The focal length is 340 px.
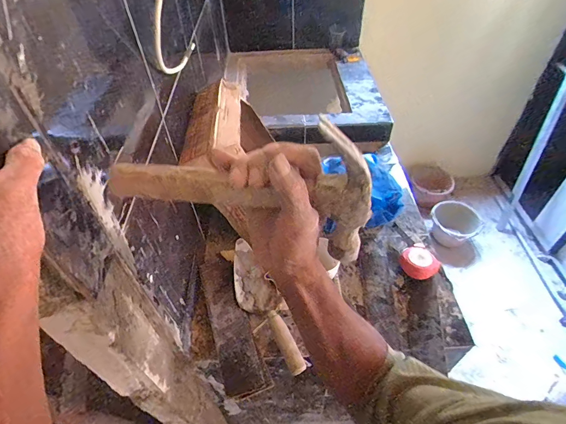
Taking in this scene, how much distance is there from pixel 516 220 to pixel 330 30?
5.725ft

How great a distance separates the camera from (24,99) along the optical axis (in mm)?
286

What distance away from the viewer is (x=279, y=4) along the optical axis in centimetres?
156.4

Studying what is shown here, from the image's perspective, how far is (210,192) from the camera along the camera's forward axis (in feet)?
0.993

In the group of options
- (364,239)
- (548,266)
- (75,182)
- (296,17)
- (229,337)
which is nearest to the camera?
(75,182)

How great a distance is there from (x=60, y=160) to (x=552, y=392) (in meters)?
1.909

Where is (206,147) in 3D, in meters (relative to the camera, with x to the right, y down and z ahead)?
(-0.158, -0.132, 0.705)

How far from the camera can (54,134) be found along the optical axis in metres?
0.320

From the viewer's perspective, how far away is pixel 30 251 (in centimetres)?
24.2

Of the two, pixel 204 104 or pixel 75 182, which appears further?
pixel 204 104

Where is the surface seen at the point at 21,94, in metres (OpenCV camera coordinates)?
(-0.215, -0.096, 0.281)

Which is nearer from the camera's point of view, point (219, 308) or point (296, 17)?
point (219, 308)

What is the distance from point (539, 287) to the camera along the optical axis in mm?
1843

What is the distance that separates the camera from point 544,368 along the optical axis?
149.3cm

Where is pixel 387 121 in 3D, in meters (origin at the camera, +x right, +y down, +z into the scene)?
(0.364, -0.314, 1.194)

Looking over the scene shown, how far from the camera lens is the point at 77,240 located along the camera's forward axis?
1.140 feet

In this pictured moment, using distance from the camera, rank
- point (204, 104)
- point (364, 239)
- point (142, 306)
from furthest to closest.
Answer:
point (364, 239), point (204, 104), point (142, 306)

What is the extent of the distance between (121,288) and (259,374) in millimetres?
351

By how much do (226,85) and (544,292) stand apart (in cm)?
194.6

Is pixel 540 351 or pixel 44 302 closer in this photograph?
pixel 44 302

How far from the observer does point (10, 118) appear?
0.877 feet

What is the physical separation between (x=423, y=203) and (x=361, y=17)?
1.215 meters

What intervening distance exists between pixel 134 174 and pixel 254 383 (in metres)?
0.549
